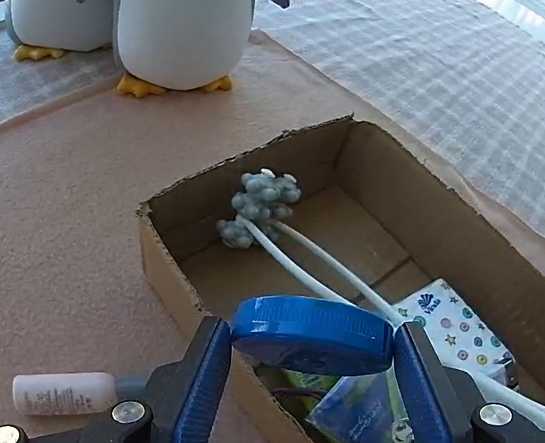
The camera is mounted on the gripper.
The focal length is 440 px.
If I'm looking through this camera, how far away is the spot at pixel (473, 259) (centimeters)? Looks like 26.2 centimeters.
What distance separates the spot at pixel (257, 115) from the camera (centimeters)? The camera is 37.3 centimeters from the spot at pixel (257, 115).
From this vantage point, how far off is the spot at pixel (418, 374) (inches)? Depth: 3.7 inches.
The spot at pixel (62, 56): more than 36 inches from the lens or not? No
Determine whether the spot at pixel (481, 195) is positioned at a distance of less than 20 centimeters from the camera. No
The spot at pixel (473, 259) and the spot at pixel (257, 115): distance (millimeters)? Roughly 216 millimeters in a straight line.
